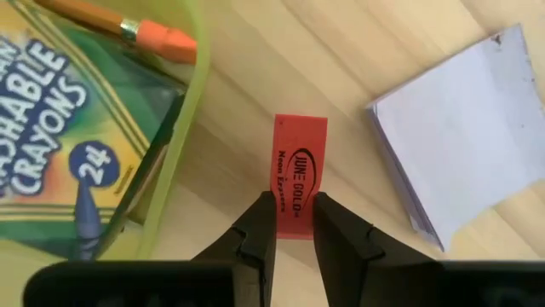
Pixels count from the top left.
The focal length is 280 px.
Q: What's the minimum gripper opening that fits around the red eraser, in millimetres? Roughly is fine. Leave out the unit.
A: 19
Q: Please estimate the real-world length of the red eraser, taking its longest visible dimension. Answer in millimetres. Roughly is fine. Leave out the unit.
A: 45
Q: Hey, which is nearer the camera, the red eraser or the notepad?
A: red eraser
